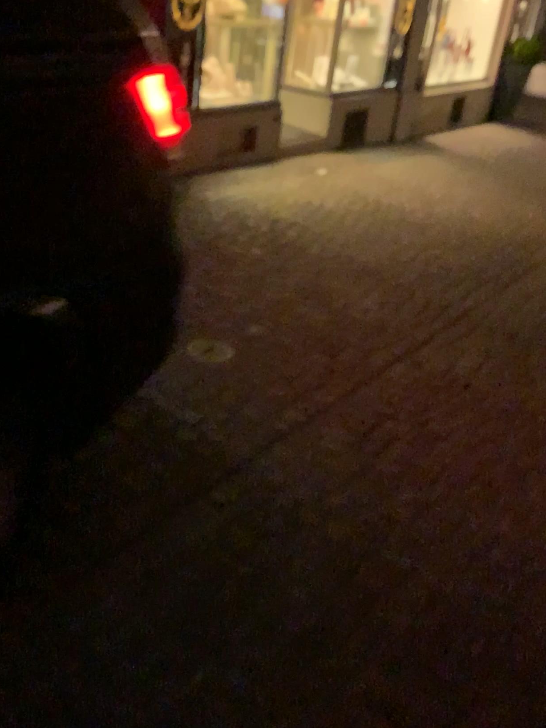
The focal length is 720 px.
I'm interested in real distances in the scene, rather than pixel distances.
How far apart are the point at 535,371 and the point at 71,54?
2.67 m

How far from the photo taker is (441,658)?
5.53 ft

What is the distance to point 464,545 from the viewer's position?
2.10 m

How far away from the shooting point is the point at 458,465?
8.29 feet

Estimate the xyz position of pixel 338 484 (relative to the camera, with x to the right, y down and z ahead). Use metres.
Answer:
(0.21, 0.39, 2.33)

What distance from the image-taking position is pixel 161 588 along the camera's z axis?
1.79 metres

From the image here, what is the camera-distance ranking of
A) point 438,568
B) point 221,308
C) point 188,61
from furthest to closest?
point 221,308 > point 438,568 > point 188,61

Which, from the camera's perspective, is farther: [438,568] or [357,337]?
[357,337]

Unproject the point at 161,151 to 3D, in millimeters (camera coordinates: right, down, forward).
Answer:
(-243, -462, 1549)

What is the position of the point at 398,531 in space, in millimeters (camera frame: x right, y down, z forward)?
(365, 489, 2128)

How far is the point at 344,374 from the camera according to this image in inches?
122

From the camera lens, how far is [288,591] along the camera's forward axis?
1.82m

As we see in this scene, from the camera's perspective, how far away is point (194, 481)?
223 centimetres

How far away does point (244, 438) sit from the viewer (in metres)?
2.50

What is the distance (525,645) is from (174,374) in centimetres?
158

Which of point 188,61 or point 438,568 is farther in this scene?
point 438,568

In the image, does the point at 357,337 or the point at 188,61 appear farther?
the point at 357,337

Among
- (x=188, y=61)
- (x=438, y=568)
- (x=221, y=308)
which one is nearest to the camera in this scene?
(x=188, y=61)

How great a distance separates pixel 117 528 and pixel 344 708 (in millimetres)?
767

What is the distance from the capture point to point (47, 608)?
1.67 meters

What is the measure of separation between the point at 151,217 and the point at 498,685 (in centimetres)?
129

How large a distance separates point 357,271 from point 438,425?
1775 mm

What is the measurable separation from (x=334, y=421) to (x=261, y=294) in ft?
3.99
